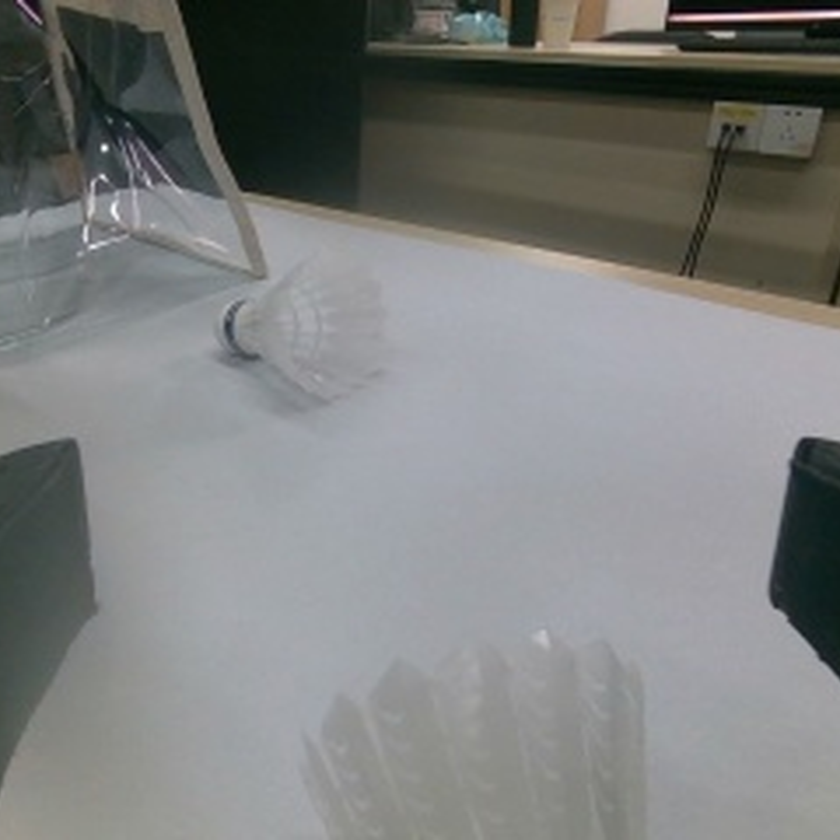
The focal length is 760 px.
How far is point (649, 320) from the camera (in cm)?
40.6
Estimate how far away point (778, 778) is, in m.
0.16
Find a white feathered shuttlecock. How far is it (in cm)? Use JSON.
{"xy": [484, 750], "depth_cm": 16.7}
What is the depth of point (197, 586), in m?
0.22
